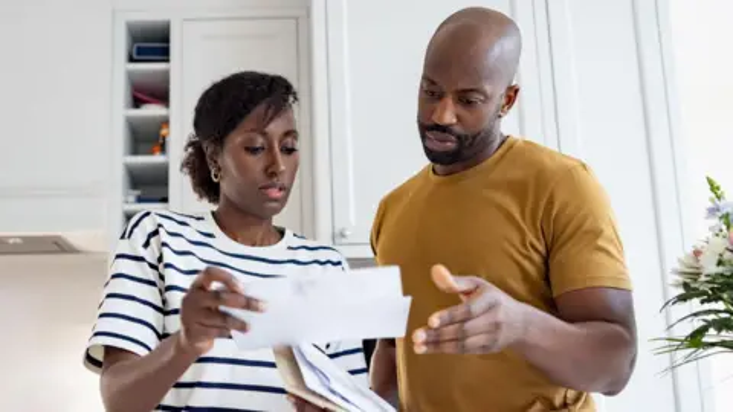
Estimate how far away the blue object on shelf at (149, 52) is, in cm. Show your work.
Edge pixels: (130, 52), (169, 52)
Physical size: about 11.5 cm
Size in pixels = 169 - 130 = 39 px
Focal length: about 830 px
Depth = focal length * physical size / size in pixels = 830 * 11.5 / 39 = 244.7 cm
